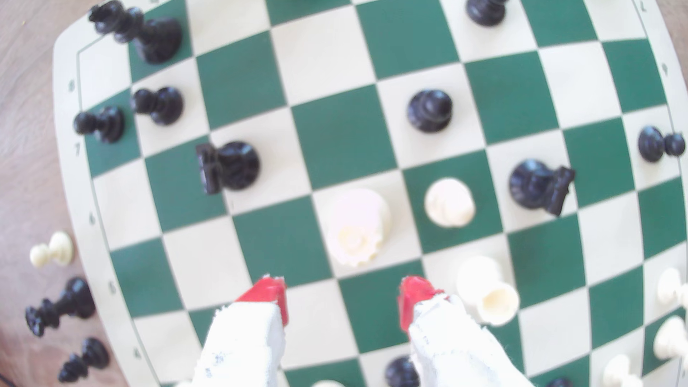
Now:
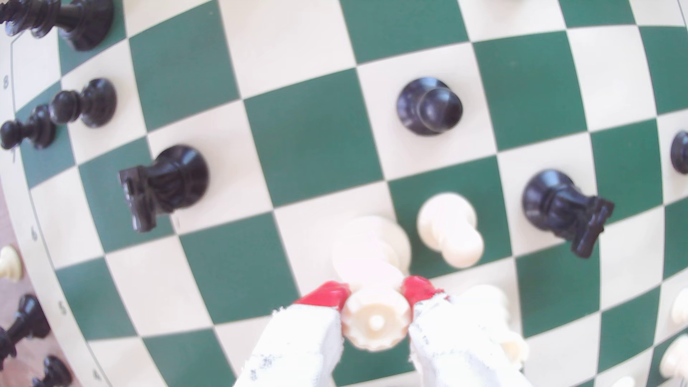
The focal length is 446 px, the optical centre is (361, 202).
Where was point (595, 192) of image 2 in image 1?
hidden
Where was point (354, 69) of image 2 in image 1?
[374, 85]
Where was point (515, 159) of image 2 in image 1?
[501, 152]
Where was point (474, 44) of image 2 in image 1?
[464, 64]
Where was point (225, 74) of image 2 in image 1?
[276, 87]
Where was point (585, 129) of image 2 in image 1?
[557, 127]
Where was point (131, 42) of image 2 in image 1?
[198, 60]
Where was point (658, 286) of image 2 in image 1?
[640, 266]
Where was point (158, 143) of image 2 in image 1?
[219, 140]
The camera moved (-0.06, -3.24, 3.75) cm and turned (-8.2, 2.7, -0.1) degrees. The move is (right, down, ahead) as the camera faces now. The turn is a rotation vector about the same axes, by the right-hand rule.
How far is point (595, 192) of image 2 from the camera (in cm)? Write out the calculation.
In image 1: hidden, so can't triangulate
Estimated depth ≈ 14.2 cm
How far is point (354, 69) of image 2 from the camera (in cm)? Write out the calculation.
In image 1: (374, 85)
Lens distortion: small
With the camera's turn undone = (374, 85) rotated by (8.2, -2.7, 0.1) degrees = (353, 14)
Parallax in y = 14 - 69 = -55 px
Pixels from centre = 14 - 202 = -188 px
Depth = (focal length × move down - pixels from centre × move ahead) / parallax = (446 × (-3.24) - (-188) × 3.75) / (-55) = (-1445.04 - (-705)) / (-55) = -740.04 / (-55) = 13.5 cm
